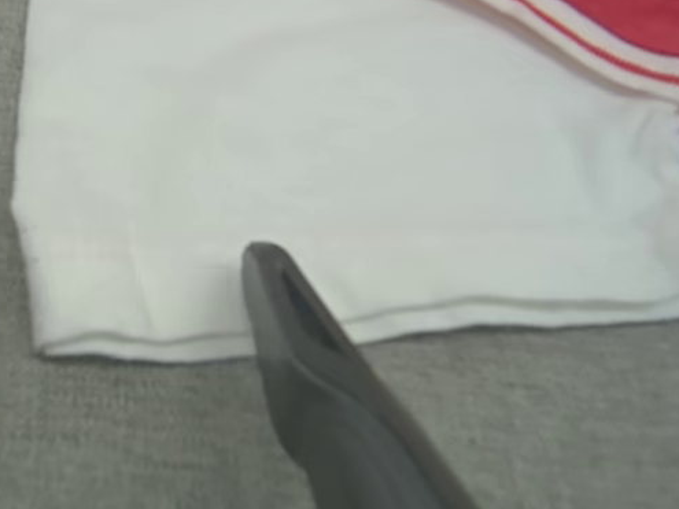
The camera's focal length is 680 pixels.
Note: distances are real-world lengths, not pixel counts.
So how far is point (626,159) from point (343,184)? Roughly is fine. 63 millimetres
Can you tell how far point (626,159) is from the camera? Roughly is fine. 156 millimetres
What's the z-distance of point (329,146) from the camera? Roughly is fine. 131 millimetres
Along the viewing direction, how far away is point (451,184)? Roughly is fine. 136 millimetres
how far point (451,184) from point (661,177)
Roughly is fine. 47 millimetres
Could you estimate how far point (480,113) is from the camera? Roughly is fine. 149 millimetres
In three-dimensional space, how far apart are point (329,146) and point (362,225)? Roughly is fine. 18 millimetres
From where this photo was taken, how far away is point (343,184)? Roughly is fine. 127 millimetres
